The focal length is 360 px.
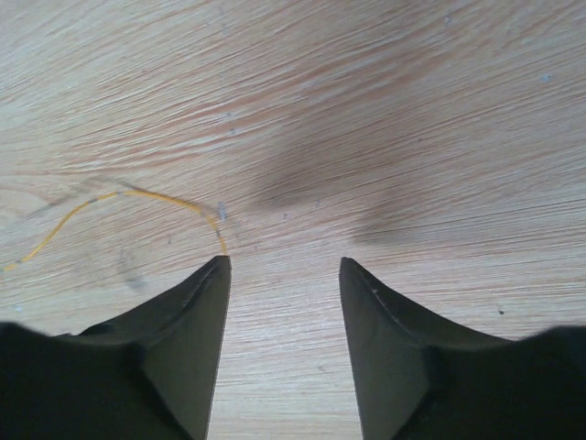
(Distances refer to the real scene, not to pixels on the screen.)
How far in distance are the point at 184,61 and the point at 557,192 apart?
0.165m

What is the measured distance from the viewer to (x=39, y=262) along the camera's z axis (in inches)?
8.84

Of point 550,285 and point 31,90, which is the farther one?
point 31,90

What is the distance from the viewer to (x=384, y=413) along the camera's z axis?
0.233ft

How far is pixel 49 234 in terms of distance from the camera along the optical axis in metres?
0.215

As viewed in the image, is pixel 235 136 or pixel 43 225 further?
pixel 43 225

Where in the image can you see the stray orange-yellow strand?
(137,192)

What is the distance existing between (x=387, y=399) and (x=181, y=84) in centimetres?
15.3

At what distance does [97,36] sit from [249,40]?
0.077m

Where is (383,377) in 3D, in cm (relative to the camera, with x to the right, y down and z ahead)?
(2.1, 3.2, 7.0)

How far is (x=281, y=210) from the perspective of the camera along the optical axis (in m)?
0.168

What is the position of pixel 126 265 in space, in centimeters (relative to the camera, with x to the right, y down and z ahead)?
(-8.8, 2.8, 20.5)

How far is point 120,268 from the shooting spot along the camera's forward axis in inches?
8.14

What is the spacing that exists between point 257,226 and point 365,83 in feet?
0.265

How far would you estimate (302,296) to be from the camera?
17.8 cm

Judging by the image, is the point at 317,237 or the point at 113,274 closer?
the point at 317,237

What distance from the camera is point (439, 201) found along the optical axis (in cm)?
14.7

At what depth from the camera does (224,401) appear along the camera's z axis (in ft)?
0.699
